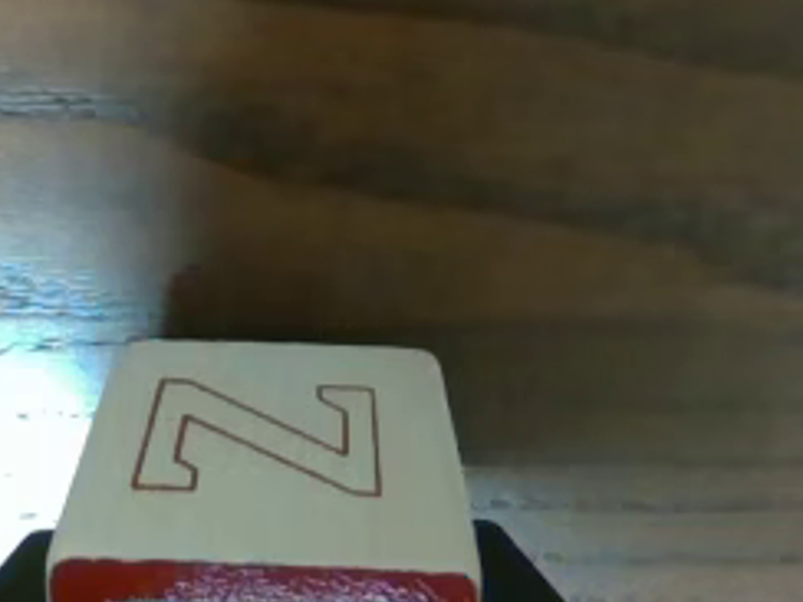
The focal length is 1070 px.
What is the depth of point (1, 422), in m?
0.113
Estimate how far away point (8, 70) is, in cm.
10.5
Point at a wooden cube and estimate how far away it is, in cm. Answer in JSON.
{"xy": [264, 557], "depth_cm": 7.5}
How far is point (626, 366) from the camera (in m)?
0.106
